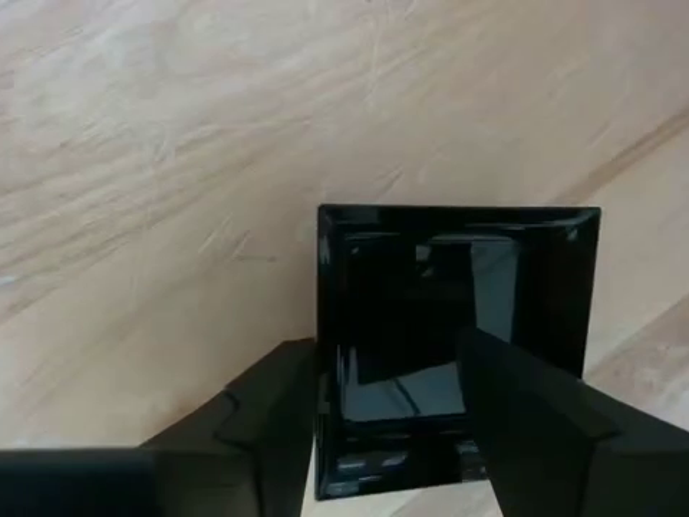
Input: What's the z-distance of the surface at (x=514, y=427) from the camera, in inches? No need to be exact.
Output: approximately 3 in
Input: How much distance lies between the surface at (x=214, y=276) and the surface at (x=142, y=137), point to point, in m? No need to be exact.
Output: approximately 0.03 m
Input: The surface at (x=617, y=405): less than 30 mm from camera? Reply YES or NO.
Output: NO
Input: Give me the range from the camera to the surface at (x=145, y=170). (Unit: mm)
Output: approximately 92 mm
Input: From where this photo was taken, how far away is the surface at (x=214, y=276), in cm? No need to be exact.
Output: approximately 10 cm
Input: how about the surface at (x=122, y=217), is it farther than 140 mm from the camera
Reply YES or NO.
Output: NO
